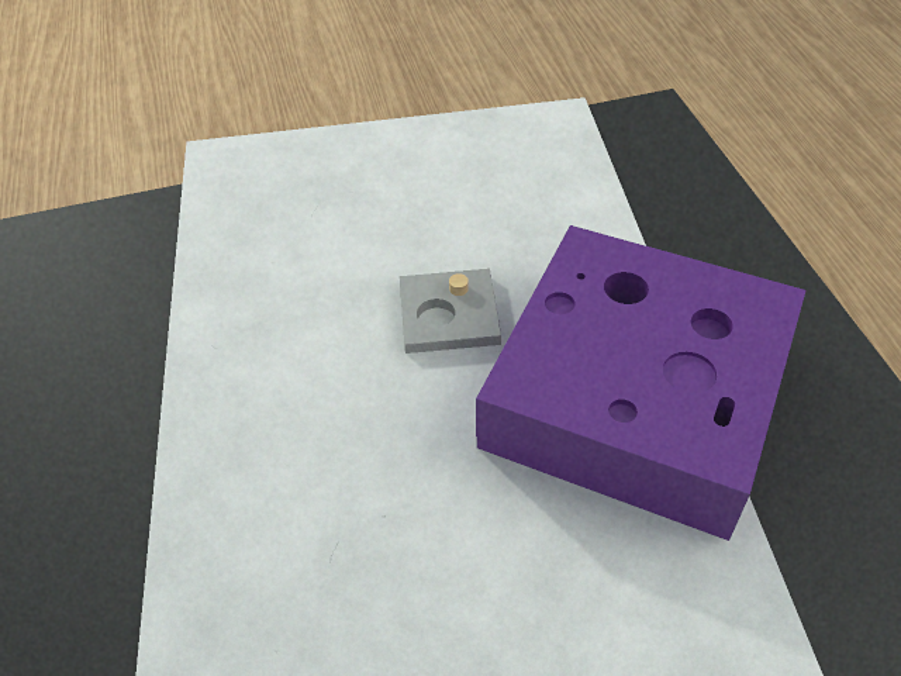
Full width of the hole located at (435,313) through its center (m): 0.031
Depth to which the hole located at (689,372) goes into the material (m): 0.004
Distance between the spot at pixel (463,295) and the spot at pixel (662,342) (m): 0.176
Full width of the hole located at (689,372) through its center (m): 0.036
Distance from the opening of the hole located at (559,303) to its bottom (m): 0.005
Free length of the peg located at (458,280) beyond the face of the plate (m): 0.010
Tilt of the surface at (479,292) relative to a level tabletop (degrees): 0
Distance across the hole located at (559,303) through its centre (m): 0.022
